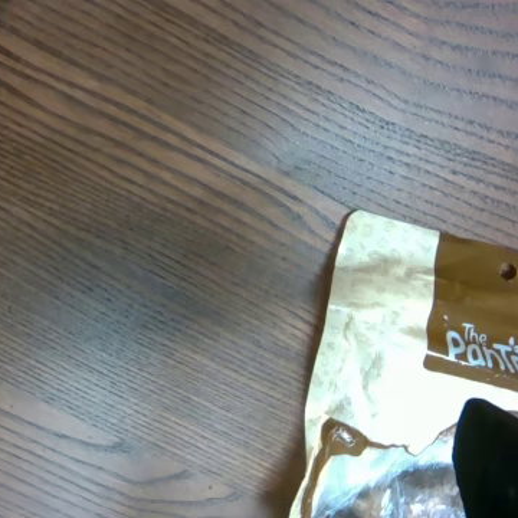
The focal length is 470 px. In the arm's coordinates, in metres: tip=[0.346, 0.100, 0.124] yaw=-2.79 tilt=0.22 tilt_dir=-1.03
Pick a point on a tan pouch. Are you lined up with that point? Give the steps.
Tan pouch: pixel (466, 318)
Where the gripper would land: (209, 264)
Gap right in the picture ≈ 0.115 m
Gap up in the picture ≈ -0.018 m
Picture right, in the arm's axes = (cos(yaw), sin(yaw)) = (cos(-2.79), sin(-2.79)) = (-0.939, -0.344)
Picture up, in the arm's axes = (-sin(yaw), cos(yaw)) = (0.344, -0.939)
Move = gap right * picture right + gap up * picture up = 0.115 * (-0.939, -0.344) + (-0.018) * (0.344, -0.939) = (-0.114, -0.023) m
Target = tip + move = (0.346, 0.100) + (-0.114, -0.023) = (0.232, 0.077) m
Distance to move = sqrt((-0.114)^2 + (-0.023)^2) = 0.116 m
Lined up (within 0.02 m)? 0.116 >= 0.02, so no
